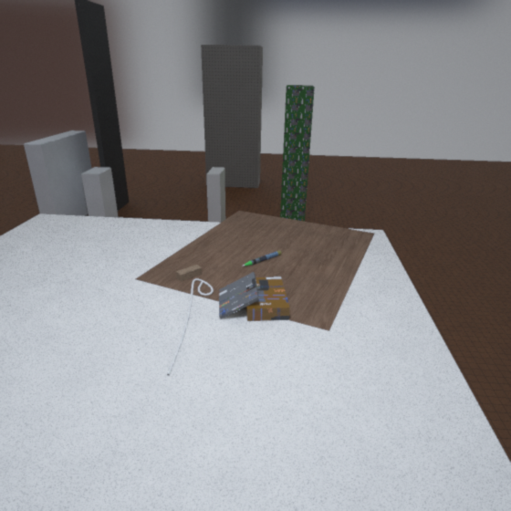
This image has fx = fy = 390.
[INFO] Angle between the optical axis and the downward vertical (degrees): 64°
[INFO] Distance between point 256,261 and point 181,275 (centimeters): 17.9cm
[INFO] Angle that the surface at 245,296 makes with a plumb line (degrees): 61°
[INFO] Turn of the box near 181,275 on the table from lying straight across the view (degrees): 42°
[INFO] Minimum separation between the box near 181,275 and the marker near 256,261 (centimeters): 9.2cm
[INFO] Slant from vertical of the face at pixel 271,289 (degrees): 90°
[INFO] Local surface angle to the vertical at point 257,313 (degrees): 2°
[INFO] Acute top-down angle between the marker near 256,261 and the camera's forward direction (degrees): 50°
